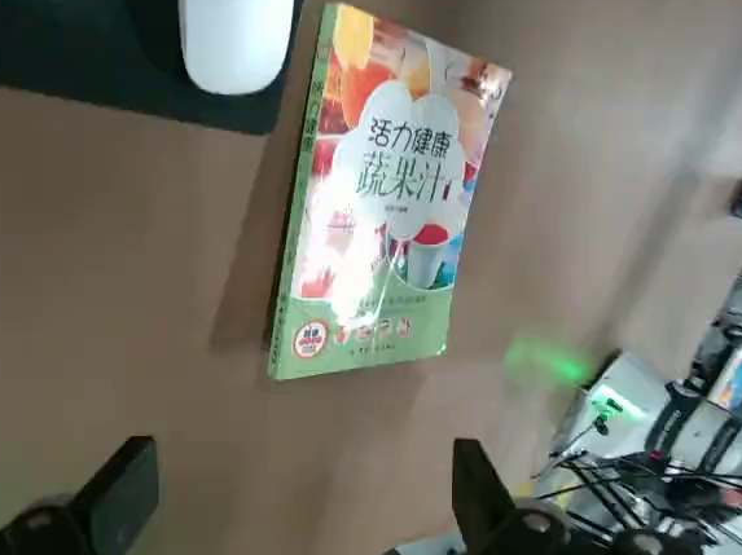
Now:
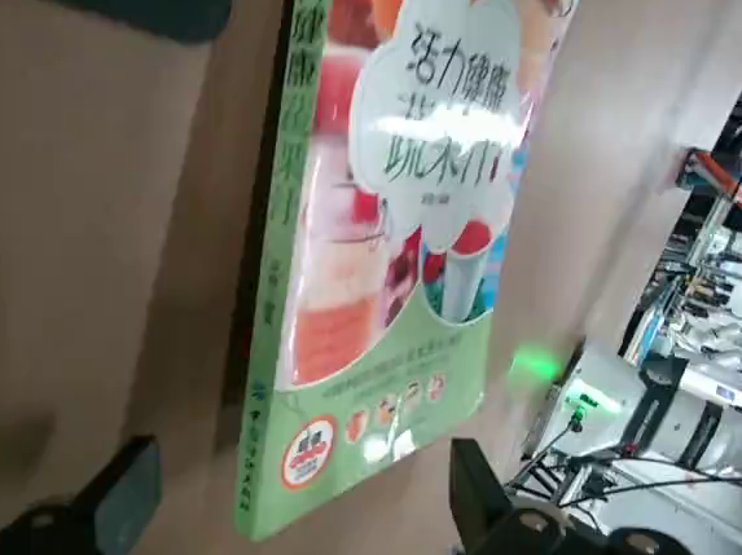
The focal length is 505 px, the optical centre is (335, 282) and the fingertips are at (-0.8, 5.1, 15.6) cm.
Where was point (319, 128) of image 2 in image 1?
[314, 171]
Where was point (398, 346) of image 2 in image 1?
[372, 293]
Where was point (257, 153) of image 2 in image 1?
[287, 182]
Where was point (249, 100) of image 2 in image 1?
[283, 158]
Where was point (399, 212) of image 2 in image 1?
[368, 214]
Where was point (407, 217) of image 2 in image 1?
[374, 218]
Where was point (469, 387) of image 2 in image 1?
[435, 336]
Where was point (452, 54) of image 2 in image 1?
[401, 130]
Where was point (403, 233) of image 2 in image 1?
[372, 226]
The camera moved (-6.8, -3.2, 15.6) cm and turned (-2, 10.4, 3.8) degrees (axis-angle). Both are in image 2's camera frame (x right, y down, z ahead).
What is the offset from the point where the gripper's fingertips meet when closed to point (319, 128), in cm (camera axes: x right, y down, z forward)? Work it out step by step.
Match in image 1: (314, 171)
Lens distortion: small
With the camera's turn undone = (314, 171) rotated by (2, -10.4, -3.8) degrees = (212, 154)
Parallax in x = 212 − 319 = -107 px
Pixels from centre = 212 − 335 = -123 px
Depth = (focal length × move right − pixels from centre × move ahead) / parallax = (505 × (-6.8) − (-123) × 15.6) / (-107) = (-3434 − (-1918.8)) / (-107) = -1515.2 / (-107) = 14.2 cm
Right of the camera = (x − centre x) × depth / focal length = (319 − 335) × 14.2 / 505 = -0.4 cm
Down from the camera = (y − centre y) × depth / focal length = (128 − 282) × 14.2 / 505 = -4.3 cm
Offset = (right, down, depth) − fingertips = (-0.4, -4.3, 14.2) − (-0.8, 5.1, 15.6) = (0.4, -9.4, -1.4) cm
Would the fingertips close on that exact spot? no
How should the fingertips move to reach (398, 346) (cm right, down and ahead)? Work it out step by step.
Match in image 1: (372, 293)
Lens distortion: small
With the camera's turn undone = (372, 293) rotated by (2, -10.4, -3.8) degrees = (280, 276)
Parallax in x = 280 − 398 = -118 px
Pixels from centre = 280 − 335 = -55 px
Depth = (focal length × move right − pixels from centre × move ahead) / parallax = (505 × (-6.8) − (-55) × 15.6) / (-118) = (-3434 − (-858)) / (-118) = -2576 / (-118) = 21.8 cm
Right of the camera = (x − centre x) × depth / focal length = (398 − 335) × 21.8 / 505 = 2.7 cm
Down from the camera = (y − centre y) × depth / focal length = (346 − 282) × 21.8 / 505 = 2.8 cm
Offset = (right, down, depth) − fingertips = (2.7, 2.8, 21.8) − (-0.8, 5.1, 15.6) = (3.5, -2.3, 6.2) cm
Would the fingertips close on that exact spot? no
